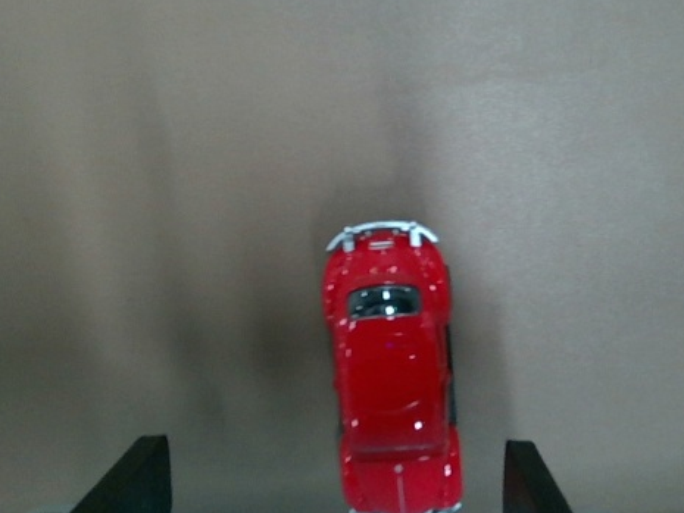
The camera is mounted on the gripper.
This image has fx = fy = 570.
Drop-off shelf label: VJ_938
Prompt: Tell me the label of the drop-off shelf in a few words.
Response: Shelf label VJ_938

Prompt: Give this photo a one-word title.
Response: Car

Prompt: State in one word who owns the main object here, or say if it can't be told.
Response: Unknown

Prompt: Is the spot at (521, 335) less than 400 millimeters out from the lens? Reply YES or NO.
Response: YES

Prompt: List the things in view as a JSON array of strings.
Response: ["red toy car", "two dark gripper fingertips", "plain greyish-brown surface"]

